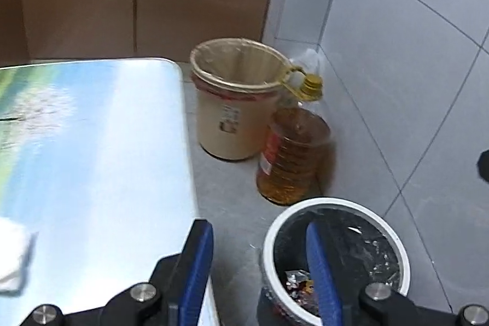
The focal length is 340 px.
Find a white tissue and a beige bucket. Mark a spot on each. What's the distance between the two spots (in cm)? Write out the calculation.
White tissue: at (2, 239), depth ≈ 20.3 cm
Beige bucket: at (245, 91), depth ≈ 79.3 cm
Difference in the image plane ≈ 26.0 cm
Depth difference = 79.3 - 20.3 = 59.0 cm
Total distance = sqrt(difference in the image plane^2 + depth difference^2) = sqrt(26.0^2 + 59.0^2) = 64.5 cm
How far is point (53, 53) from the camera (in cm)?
107.3
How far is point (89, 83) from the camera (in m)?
0.394
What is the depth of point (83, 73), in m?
0.410
